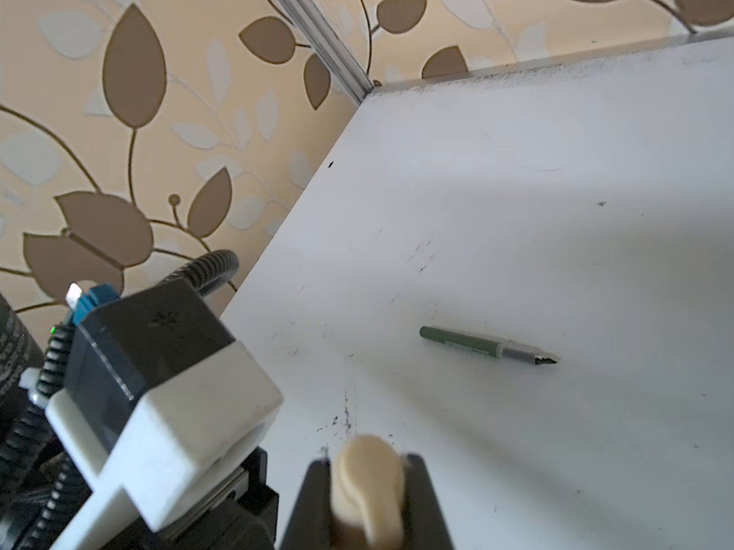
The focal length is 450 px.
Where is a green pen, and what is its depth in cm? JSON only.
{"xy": [490, 346], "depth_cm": 35.6}
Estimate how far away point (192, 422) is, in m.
0.097
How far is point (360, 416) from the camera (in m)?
0.406
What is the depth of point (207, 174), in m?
0.702
